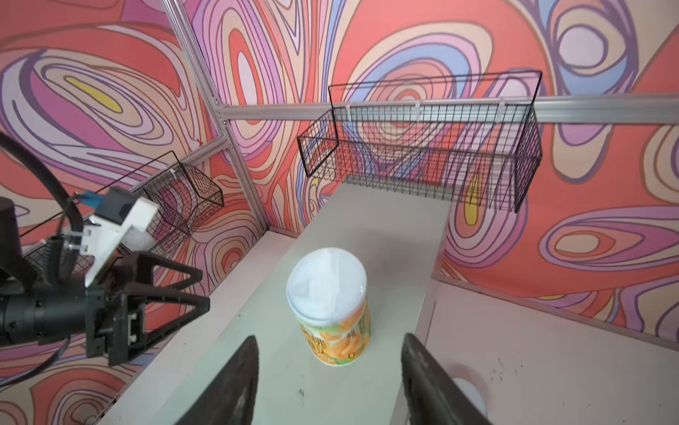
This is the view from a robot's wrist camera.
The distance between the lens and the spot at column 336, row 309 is 7.8 inches.
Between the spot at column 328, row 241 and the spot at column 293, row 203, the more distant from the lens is the spot at column 293, row 203.
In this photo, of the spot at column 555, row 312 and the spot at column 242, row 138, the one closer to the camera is the spot at column 555, row 312.
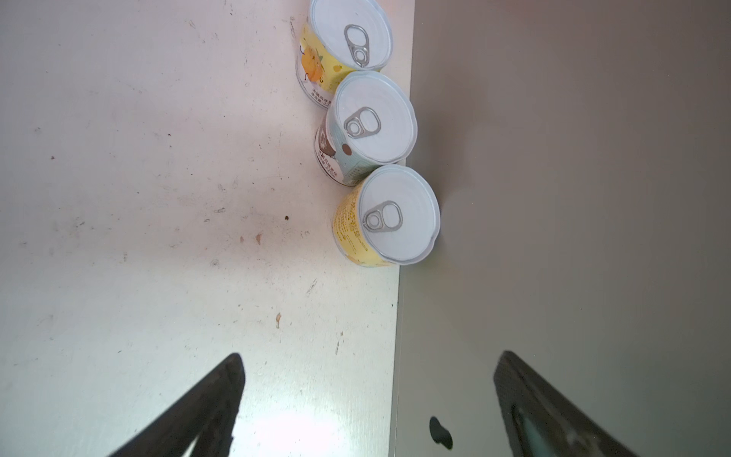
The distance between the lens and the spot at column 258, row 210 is 8.4 inches.
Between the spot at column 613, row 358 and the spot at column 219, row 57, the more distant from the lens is the spot at column 219, row 57.
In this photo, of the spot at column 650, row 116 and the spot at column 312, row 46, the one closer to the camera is the spot at column 650, row 116.
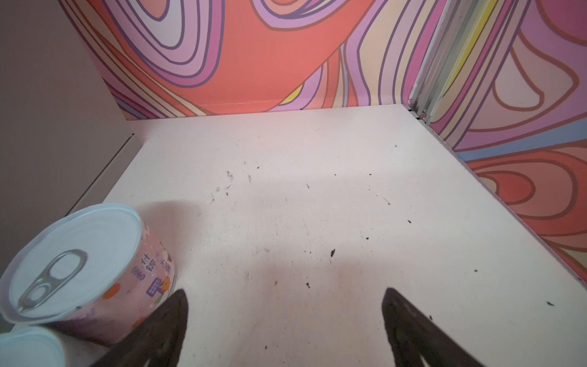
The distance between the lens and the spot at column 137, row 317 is 5.7 inches.
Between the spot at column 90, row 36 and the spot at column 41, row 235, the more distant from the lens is the spot at column 90, row 36.
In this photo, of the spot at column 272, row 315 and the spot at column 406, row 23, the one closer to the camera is the spot at column 272, row 315.
